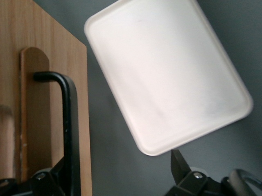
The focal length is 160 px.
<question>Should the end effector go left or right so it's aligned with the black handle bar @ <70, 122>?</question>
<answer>It's left for the black handle bar @ <70, 122>.</answer>
